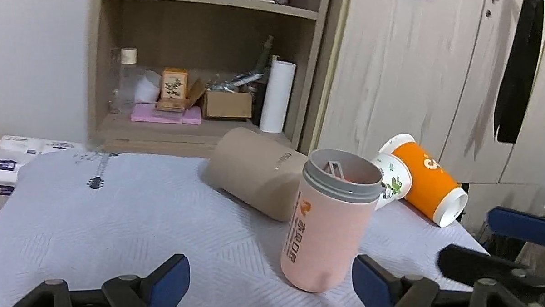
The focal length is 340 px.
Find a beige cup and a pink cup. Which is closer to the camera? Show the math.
Beige cup: pixel (254, 168), depth ≈ 34.4 cm
Pink cup: pixel (337, 198), depth ≈ 22.7 cm
Depths: 22.7 < 34.4
Answer: pink cup
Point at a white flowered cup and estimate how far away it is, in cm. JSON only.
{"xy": [398, 178], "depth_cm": 40.6}
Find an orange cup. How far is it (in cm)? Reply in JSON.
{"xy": [435, 194], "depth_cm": 40.8}
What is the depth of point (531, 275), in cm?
11.5
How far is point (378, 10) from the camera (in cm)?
61.2
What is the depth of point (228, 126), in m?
0.825
